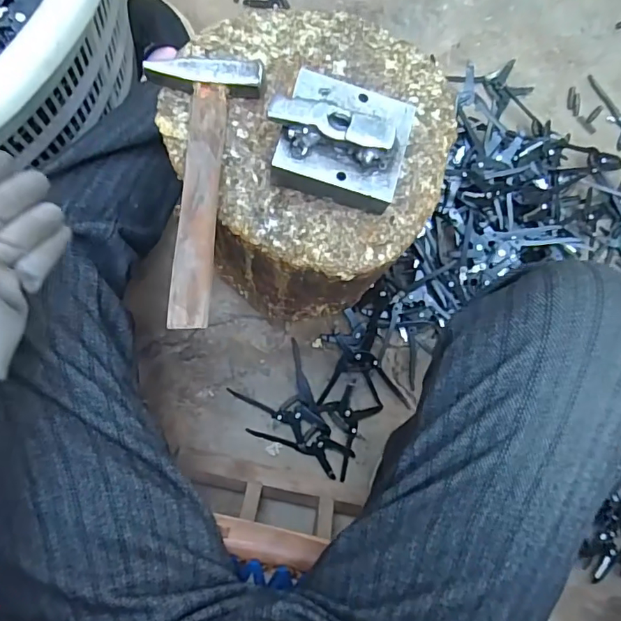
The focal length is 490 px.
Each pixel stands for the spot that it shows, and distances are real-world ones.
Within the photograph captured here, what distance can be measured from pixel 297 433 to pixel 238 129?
0.43 m

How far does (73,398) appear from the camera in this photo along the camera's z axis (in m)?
0.37

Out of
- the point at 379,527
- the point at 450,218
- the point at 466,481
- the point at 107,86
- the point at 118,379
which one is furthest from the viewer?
the point at 450,218

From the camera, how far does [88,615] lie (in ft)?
1.12

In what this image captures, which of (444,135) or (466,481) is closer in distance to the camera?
(466,481)

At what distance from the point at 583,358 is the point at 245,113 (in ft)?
1.00

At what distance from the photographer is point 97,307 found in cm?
41.4

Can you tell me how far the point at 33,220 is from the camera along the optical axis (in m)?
0.28

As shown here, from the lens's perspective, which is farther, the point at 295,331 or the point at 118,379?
the point at 295,331

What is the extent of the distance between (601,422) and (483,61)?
66.5 centimetres

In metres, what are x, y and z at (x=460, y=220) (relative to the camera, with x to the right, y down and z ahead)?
(0.208, -0.125, 0.676)

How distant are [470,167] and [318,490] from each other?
0.48 meters

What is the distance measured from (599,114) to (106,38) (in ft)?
2.39

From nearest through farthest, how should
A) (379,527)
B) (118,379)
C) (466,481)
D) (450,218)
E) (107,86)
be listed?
(466,481), (379,527), (118,379), (107,86), (450,218)

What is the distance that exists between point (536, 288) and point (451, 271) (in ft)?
1.17

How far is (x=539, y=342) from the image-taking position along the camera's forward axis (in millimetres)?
313

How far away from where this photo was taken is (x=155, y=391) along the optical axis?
2.283 ft

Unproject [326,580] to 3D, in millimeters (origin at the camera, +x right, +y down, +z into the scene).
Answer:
(12, 208, 375)

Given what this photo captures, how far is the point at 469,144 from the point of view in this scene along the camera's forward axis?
2.169 ft

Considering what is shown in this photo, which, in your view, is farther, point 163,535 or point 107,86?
point 107,86

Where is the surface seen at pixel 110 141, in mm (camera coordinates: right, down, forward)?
(-197, -166, 481)

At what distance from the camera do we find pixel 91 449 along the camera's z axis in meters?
0.37

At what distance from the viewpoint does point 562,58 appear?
2.574 feet
